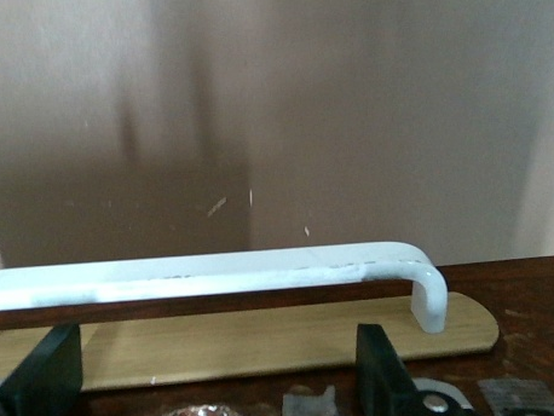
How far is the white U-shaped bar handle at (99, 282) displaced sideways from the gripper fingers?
3.7 cm left
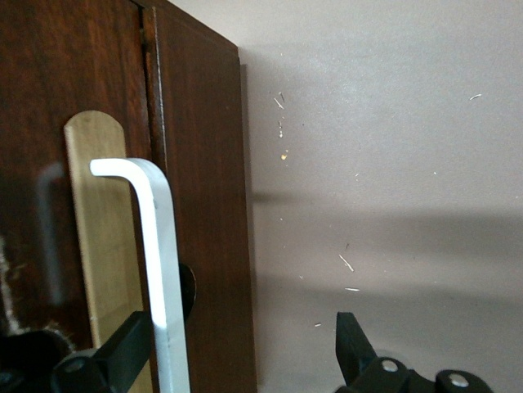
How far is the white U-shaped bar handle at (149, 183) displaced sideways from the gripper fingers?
3.6 cm left
